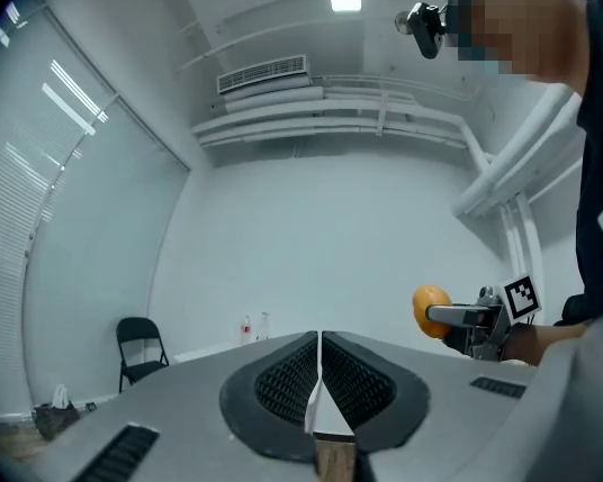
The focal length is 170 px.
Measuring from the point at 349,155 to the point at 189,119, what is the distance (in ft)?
6.42

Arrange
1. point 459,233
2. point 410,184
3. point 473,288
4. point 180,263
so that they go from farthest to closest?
point 180,263, point 410,184, point 459,233, point 473,288

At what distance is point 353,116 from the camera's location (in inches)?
57.89

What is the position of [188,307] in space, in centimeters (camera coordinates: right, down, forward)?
(-116.0, 65.6, 150.8)

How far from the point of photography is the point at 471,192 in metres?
1.02

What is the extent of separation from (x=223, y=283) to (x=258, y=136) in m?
1.62

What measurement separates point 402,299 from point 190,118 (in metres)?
2.94

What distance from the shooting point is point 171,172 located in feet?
5.18

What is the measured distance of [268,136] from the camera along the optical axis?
1.76 meters

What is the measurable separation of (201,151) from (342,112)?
175.3cm

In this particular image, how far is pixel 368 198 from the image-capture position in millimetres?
1528

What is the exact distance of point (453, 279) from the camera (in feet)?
3.56

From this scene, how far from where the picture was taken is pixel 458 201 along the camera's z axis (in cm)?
120.9

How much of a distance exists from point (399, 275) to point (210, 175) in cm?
251.8

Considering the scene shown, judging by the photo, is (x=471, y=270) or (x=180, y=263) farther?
(x=180, y=263)

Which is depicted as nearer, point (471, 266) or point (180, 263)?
point (471, 266)

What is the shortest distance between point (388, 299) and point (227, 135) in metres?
2.37

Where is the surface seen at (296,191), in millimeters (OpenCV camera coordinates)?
(-56, -510, 1721)

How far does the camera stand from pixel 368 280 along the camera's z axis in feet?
4.13

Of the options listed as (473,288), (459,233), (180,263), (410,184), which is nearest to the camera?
(473,288)

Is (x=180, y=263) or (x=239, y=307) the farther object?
(x=180, y=263)

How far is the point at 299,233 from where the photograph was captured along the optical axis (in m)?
1.53

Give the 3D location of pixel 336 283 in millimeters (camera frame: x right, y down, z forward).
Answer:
(280, 342, 1304)
